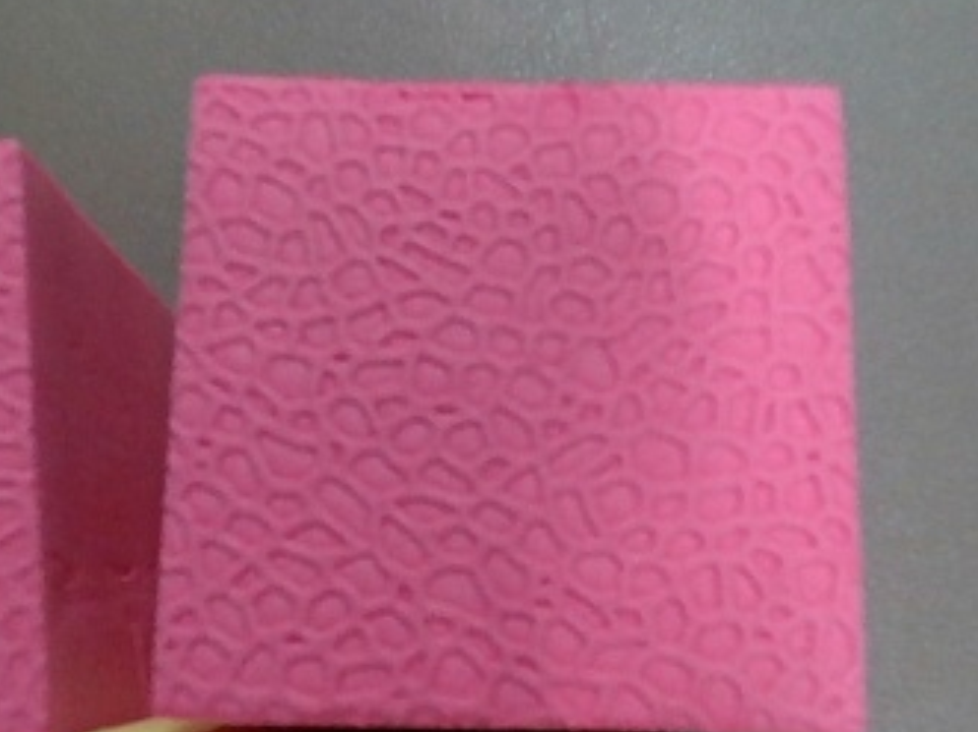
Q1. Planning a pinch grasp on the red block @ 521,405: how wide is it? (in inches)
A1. 2.4 in

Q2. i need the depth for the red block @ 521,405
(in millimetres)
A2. Looks like 100 mm.

